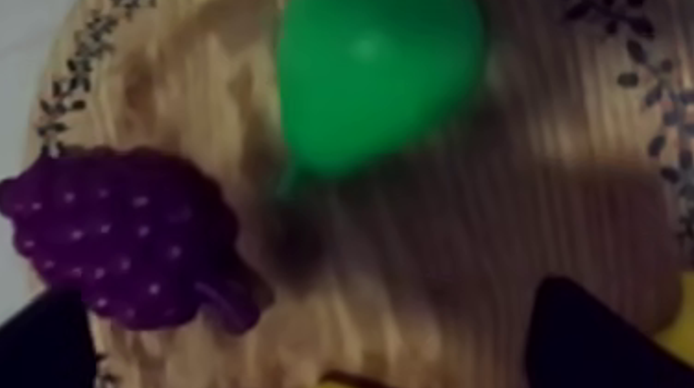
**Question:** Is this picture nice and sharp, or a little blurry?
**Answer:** It's rather blurry, with soft edges throughout.

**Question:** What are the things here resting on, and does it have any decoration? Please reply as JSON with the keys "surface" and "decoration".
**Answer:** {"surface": "wooden board", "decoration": "dark leafy pattern around the edge"}

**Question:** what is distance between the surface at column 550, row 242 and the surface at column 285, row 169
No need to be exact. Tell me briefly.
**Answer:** roughly 4 inches

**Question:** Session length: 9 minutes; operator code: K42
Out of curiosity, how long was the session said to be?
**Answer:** The session length is given as 9 minutes.

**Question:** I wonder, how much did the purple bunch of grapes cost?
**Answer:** The photo can't tell me what the grapes cost.

